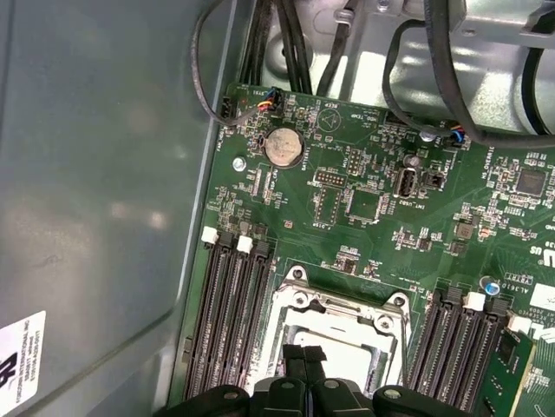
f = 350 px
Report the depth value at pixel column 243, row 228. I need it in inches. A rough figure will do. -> 8 inches
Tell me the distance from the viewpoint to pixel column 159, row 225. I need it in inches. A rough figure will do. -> 6 inches
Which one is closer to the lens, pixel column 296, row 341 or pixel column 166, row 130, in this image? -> Pixel column 166, row 130
